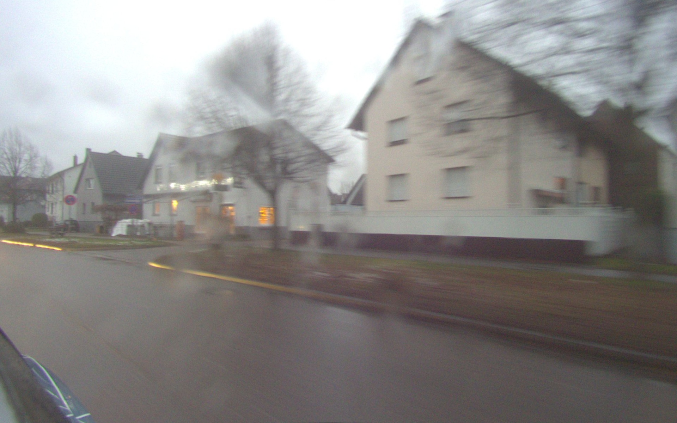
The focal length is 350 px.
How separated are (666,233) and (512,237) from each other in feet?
35.7

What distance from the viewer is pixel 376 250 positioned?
11557 mm

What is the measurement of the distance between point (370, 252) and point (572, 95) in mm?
6708

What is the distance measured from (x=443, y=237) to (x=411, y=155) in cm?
496

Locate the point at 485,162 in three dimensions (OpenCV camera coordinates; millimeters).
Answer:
(6247, -1893, 14420)

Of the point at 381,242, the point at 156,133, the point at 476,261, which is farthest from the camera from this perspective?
the point at 156,133

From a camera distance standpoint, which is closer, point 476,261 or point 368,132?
point 476,261

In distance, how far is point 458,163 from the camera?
15510 millimetres

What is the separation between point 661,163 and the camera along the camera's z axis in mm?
23278

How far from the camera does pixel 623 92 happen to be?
286 inches

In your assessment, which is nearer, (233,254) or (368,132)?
(233,254)

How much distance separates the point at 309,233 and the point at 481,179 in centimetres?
856

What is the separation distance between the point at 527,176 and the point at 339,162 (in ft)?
26.5

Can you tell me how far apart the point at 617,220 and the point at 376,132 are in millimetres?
11192

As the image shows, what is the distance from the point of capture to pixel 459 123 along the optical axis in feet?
50.2

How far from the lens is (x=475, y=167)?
14718 millimetres

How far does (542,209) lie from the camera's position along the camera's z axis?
38.6ft

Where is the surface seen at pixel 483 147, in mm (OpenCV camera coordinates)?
(6187, -2509, 14471)

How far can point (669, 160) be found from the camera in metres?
25.5

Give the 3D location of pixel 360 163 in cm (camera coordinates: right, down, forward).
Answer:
(150, -248, 1932)

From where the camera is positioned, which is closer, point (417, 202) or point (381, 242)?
point (381, 242)

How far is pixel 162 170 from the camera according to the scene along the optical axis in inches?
1230

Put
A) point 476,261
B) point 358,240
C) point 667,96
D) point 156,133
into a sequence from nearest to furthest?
point 667,96, point 476,261, point 358,240, point 156,133
